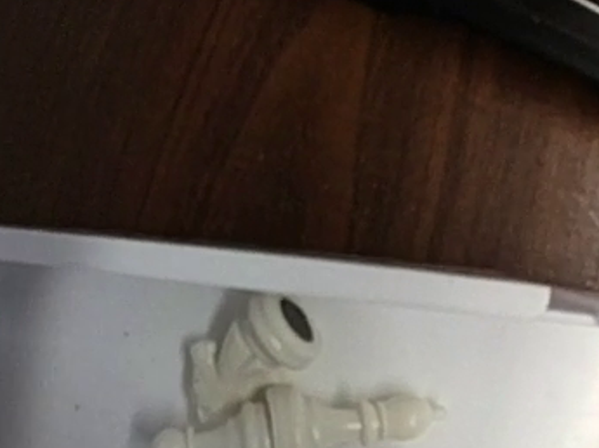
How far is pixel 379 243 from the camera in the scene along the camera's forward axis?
0.125 m

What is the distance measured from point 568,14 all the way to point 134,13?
9.8cm

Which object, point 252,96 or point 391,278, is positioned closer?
point 391,278

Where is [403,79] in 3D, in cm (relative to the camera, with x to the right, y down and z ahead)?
(2.3, -3.3, 12.6)

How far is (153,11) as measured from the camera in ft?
0.435

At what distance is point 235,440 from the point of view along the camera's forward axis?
12.3cm

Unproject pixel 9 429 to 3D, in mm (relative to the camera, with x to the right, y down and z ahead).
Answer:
(-74, 49, 128)

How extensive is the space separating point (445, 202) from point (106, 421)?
9.2 centimetres

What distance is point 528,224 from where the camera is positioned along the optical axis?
0.123 meters

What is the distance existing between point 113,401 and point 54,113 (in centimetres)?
7.0

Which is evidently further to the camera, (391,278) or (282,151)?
(282,151)

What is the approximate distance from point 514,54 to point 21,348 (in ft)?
0.441

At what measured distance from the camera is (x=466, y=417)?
0.118 meters

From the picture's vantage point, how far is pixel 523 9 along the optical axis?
109 millimetres

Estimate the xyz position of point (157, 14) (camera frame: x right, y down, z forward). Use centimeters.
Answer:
(-3.4, -5.0, 13.3)

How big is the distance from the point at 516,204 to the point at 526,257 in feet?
0.040

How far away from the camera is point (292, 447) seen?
0.396 ft

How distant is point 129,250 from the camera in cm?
8.8

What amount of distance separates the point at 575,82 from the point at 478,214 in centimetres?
4.0

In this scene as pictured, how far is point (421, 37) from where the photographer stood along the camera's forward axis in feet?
0.416
